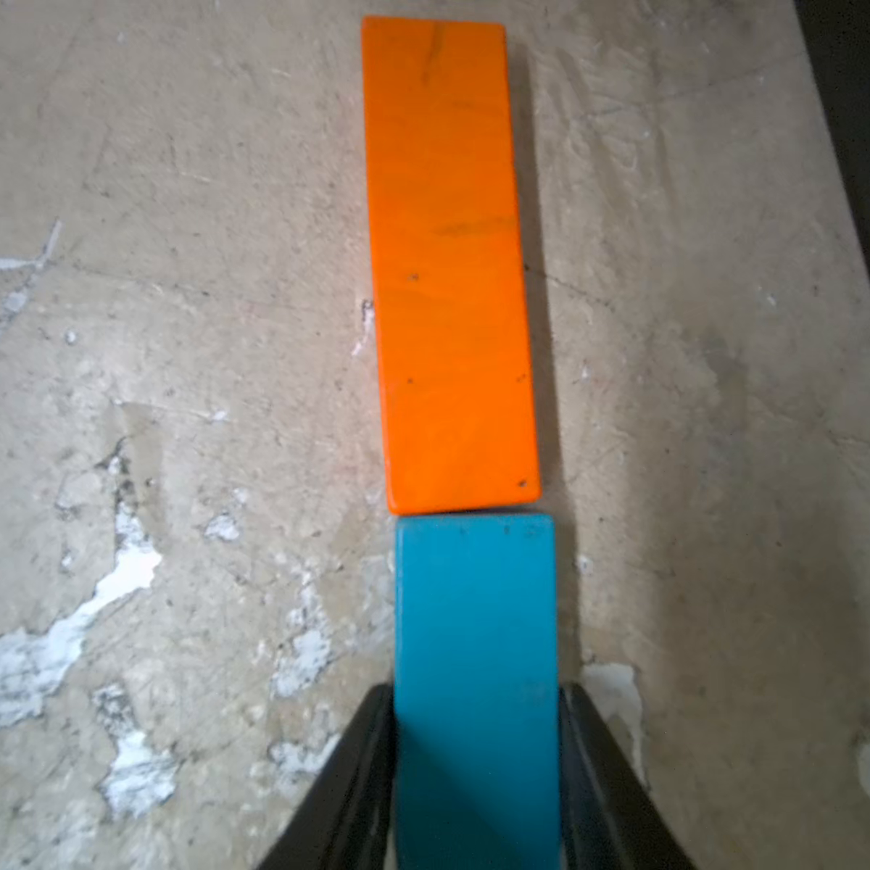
<question>What's the fingertip-to-target distance if the target is the sky blue bar @ (477, 810)? Give it in metres. Reply in plain English.</question>
<answer>Estimated at 0.014 meters.</answer>
<question>What's the fingertip-to-target distance if the target is the orange bar @ (443, 194)? Give it in metres. Reply in plain English.</question>
<answer>Estimated at 0.093 meters.</answer>
